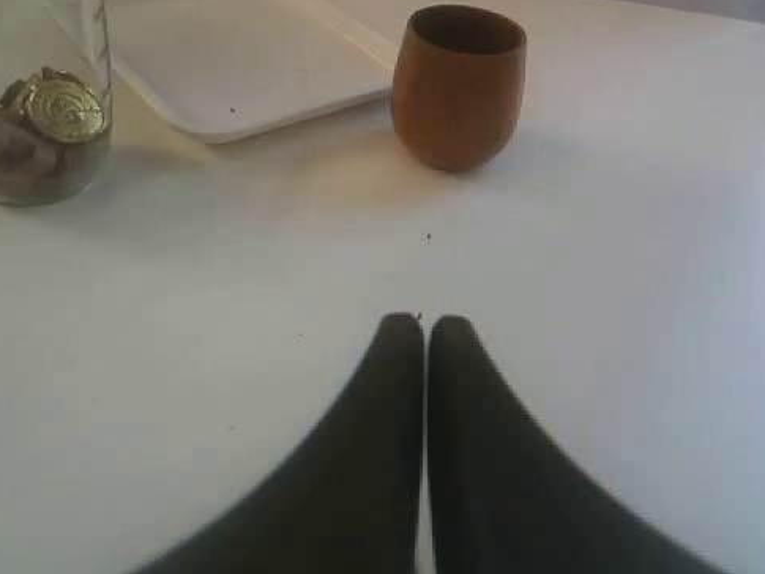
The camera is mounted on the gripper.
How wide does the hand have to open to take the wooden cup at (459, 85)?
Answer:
To fit around the wooden cup at (459, 85), the fingers should spread 2.8in.
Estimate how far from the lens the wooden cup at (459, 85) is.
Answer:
Looking through the camera, the wooden cup at (459, 85) is about 15.8in away.
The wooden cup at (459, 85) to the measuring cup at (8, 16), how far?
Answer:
Taking depth into account, the wooden cup at (459, 85) and the measuring cup at (8, 16) are 8.1in apart.
